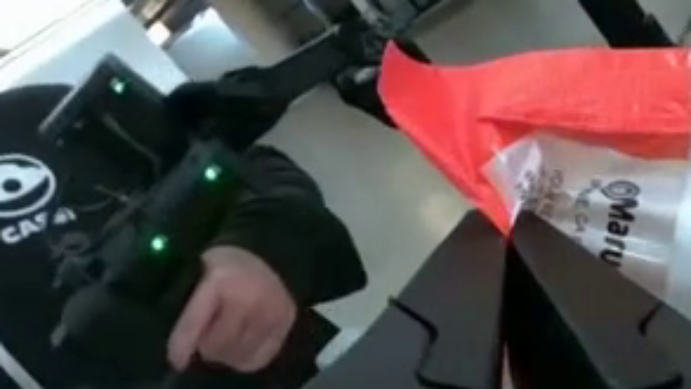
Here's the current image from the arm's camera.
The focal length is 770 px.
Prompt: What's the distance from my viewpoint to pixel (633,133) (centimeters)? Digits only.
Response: 10.1

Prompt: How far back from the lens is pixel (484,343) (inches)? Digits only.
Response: 2.6

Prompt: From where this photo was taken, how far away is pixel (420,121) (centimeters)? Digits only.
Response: 10.7

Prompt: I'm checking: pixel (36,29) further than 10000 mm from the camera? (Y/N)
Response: N

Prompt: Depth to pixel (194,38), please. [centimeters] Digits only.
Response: 563.7

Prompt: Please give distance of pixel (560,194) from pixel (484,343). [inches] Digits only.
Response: 1.6

